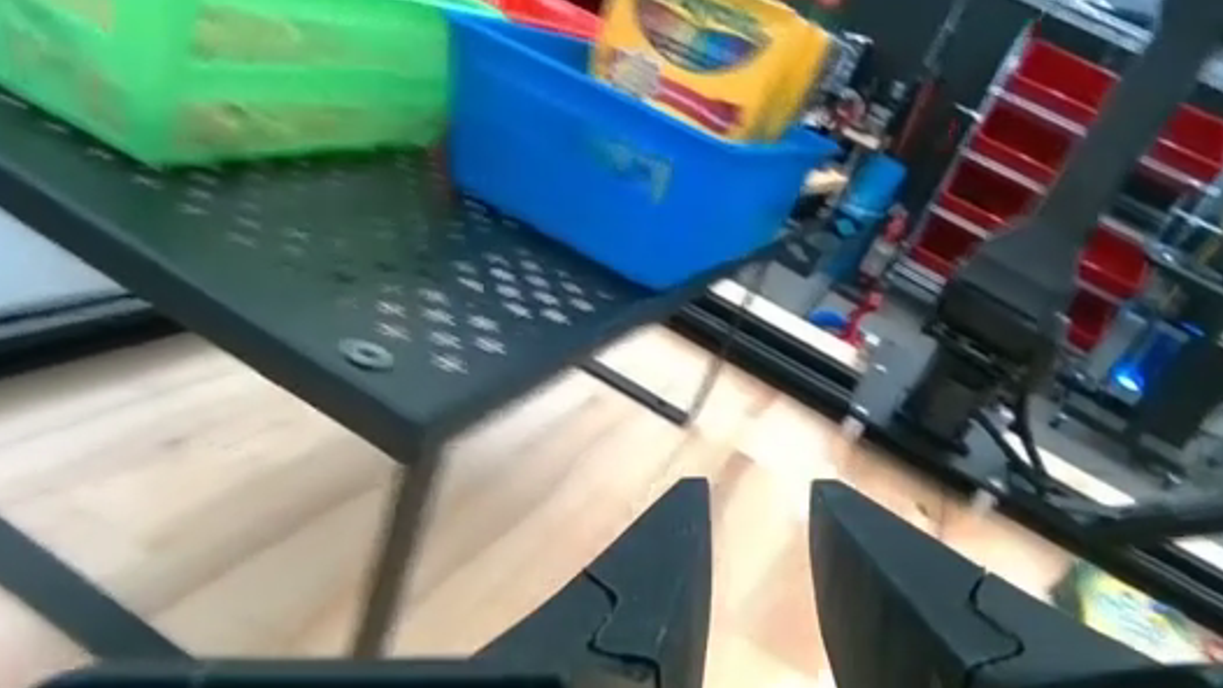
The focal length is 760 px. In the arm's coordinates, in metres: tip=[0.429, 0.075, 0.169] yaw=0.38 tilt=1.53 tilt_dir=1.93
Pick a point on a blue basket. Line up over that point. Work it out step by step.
Blue basket: at (666, 198)
Spot straight below the gripper: below the image
Offset right in the image ≈ -0.026 m
Offset up in the image ≈ 0.147 m
Image right, in the arm's axes = (cos(yaw), sin(yaw)) = (cos(0.38), sin(0.38)) = (0.929, 0.371)
Image up, in the arm's axes = (-sin(yaw), cos(yaw)) = (-0.371, 0.929)
Move = offset right * image right + offset up * image up = -0.026 * (0.929, 0.371) + 0.147 * (-0.371, 0.929) = (-0.079, 0.127) m
Goal = tip + move = (0.429, 0.075) + (-0.079, 0.127) = (0.350, 0.202) m
Length of the move = sqrt((-0.079)^2 + 0.127^2) = 0.150 m
Lined up already (within 0.02 m)? 0.150 >= 0.02, so no
